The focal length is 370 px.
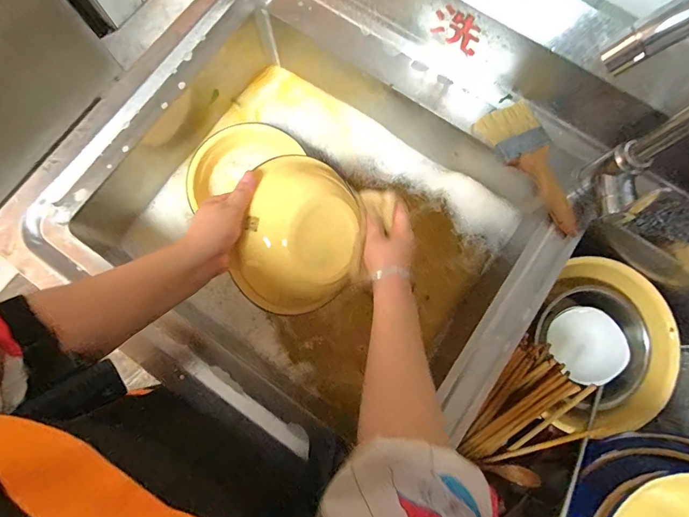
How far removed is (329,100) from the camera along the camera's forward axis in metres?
0.623

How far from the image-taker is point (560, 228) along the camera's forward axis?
46.3 centimetres

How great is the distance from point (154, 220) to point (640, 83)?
67.5 cm

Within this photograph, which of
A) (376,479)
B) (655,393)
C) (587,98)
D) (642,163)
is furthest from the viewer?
(655,393)

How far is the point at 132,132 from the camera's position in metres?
0.500

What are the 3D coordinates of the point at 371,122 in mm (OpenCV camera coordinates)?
(46, -228, 617)

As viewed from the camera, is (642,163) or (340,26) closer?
(642,163)

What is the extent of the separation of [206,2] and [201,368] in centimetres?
51.1

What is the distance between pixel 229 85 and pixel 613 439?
0.753 meters

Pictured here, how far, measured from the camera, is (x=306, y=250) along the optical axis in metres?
0.426

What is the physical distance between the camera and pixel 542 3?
401mm

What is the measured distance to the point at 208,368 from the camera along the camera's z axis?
0.439 m

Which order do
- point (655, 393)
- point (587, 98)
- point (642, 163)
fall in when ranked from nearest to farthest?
1. point (642, 163)
2. point (587, 98)
3. point (655, 393)

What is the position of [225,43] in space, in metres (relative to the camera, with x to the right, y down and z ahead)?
(-0.171, -0.308, 0.527)

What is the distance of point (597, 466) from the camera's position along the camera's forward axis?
459 mm

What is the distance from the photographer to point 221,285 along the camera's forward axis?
1.940ft

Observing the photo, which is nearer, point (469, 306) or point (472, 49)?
point (472, 49)

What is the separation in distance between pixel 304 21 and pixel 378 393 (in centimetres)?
51.5

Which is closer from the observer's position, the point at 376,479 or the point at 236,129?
the point at 376,479

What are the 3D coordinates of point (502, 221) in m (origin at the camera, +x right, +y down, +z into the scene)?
(0.252, -0.059, 0.583)

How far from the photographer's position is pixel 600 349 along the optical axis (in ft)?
1.832

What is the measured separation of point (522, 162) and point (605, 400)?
375mm

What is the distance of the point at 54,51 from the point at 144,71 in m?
1.130
